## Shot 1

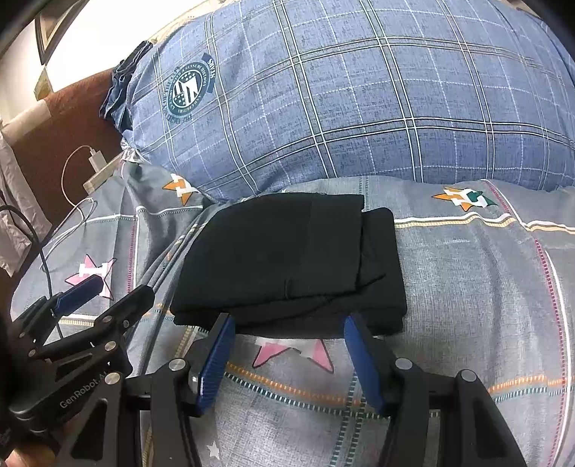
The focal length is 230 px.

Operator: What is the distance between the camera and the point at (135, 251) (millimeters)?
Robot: 346
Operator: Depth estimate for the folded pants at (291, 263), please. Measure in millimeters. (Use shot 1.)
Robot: 195
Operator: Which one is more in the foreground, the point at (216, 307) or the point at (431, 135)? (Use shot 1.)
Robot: point at (216, 307)
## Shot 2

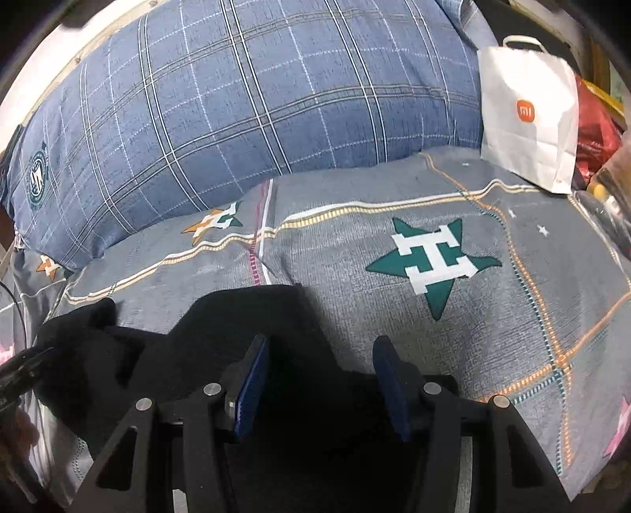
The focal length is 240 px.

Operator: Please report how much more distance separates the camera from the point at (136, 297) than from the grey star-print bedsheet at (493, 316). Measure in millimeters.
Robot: 82
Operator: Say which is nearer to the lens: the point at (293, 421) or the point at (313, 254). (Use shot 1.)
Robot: point at (293, 421)
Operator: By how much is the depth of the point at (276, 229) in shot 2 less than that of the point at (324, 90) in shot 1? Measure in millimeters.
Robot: 109
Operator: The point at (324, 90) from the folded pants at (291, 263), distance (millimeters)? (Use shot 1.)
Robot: 308
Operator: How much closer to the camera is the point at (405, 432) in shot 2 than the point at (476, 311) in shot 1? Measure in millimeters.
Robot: 82
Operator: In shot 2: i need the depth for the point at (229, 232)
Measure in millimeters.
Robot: 248
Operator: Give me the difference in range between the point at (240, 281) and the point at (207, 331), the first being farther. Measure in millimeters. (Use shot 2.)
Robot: 58
